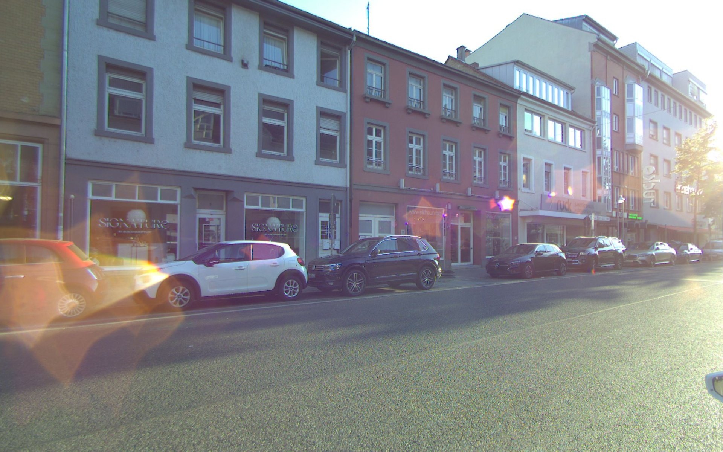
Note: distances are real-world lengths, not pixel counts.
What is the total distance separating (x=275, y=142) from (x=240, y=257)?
318 inches

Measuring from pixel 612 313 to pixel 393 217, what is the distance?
10775 millimetres

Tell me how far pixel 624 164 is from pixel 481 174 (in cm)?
1902

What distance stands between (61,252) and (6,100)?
18.3 feet

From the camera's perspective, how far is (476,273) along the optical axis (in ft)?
54.4

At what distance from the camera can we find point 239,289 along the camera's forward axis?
28.2 feet

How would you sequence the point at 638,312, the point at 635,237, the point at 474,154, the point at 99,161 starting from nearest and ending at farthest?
the point at 638,312 < the point at 99,161 < the point at 474,154 < the point at 635,237

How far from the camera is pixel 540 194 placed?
71.0 ft

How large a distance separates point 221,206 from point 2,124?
5.83 metres

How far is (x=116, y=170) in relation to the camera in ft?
35.6

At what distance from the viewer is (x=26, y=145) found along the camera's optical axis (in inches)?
470

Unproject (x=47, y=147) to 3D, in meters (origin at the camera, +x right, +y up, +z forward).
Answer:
(-8.53, 2.10, 9.99)

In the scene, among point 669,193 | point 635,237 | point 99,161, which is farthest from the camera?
point 669,193

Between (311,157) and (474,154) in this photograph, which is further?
(474,154)

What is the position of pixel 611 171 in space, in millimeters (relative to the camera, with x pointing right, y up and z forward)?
(19871, 4384, 29812)

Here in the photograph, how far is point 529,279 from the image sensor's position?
13503 millimetres

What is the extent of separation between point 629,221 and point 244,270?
30.8 meters

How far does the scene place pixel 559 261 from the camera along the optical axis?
55.8 ft

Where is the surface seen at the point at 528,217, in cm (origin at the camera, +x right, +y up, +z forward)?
(995, 68, 2246)

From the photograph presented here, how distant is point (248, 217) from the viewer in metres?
18.4

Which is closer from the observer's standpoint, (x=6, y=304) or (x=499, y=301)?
(x=6, y=304)

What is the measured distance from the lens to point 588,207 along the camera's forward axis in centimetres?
2507

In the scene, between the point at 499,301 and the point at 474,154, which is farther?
the point at 474,154
